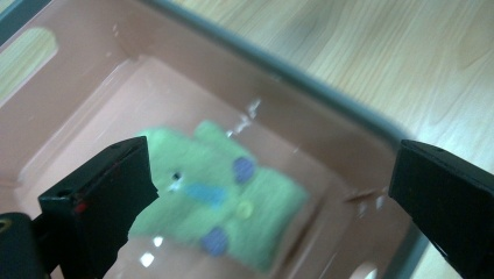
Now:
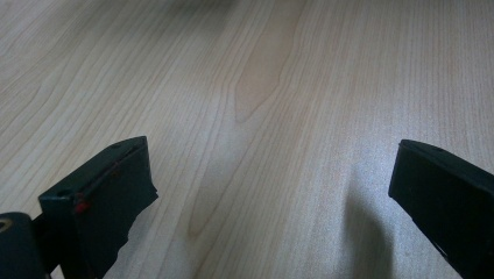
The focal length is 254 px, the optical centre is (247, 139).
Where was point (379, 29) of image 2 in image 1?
out of view
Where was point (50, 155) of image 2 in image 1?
[338, 60]
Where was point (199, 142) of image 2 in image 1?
[437, 71]
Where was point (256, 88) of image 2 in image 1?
[479, 43]
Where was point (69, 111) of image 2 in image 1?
[343, 34]
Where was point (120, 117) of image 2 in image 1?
[381, 46]
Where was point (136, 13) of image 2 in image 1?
out of view
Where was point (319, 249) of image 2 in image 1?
out of view
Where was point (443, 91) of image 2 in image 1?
out of view
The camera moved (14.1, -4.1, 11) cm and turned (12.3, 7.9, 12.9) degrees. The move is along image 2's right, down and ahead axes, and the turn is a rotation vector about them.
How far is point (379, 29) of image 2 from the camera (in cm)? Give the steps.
In image 1: out of view, so can't triangulate
Depth by eye ≈ 15.8 cm
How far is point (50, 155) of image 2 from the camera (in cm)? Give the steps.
In image 1: (338, 60)
Lens distortion: small
Corrected for the turn = (338, 60) rotated by (-12.3, -7.9, -12.9) degrees = (285, 105)
Parallax in x = 285 - 50 = 235 px
Pixels from centre = 285 - 247 = 38 px
Depth = (focal length * move right - pixels from centre * move ahead) / parallax = (254 * 14.1 - 38 * 11) / 235 = (3581.4 - 418) / 235 = 3163.4 / 235 = 13.5 cm
